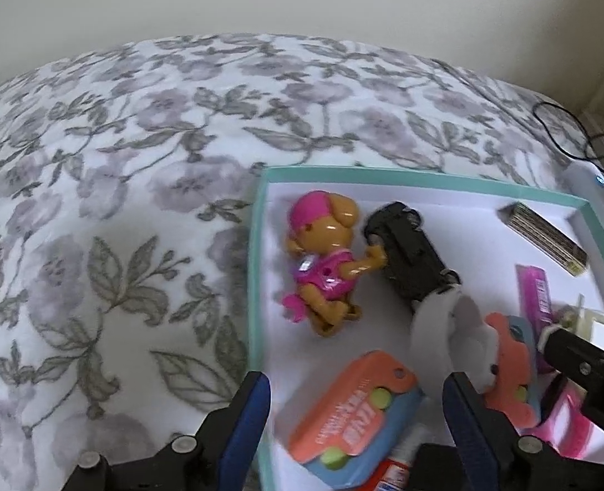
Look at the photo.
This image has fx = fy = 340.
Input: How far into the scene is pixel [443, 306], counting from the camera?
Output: 15.2 cm
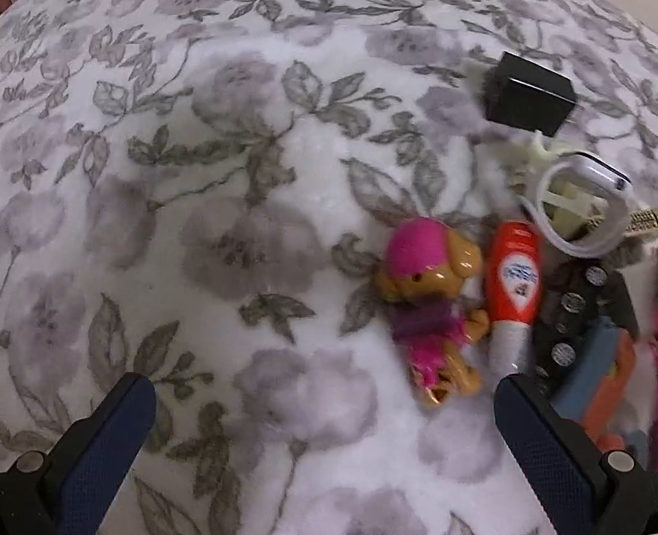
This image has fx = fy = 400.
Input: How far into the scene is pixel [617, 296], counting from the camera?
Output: 17.0 cm
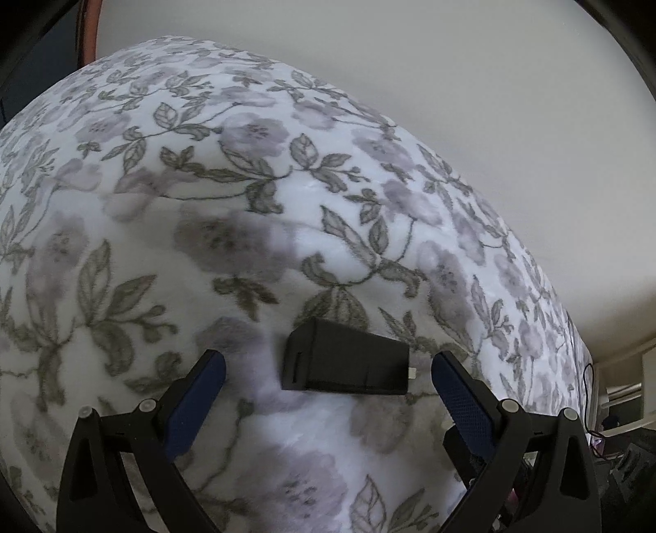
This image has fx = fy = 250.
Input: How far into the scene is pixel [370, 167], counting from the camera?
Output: 21.8 cm
